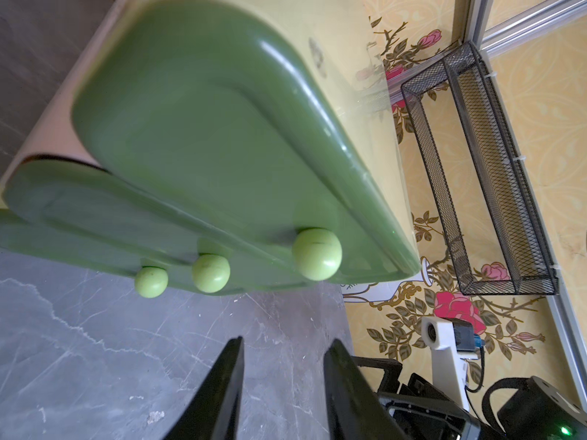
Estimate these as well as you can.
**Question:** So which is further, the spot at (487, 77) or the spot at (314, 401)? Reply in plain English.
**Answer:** When the spot at (487, 77) and the spot at (314, 401) are compared by camera distance, the farther is the spot at (487, 77).

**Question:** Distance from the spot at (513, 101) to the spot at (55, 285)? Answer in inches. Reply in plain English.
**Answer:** Taking depth into account, the spot at (55, 285) and the spot at (513, 101) are 31.0 inches apart.

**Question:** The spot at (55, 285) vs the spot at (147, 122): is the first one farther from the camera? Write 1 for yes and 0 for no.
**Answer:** 1

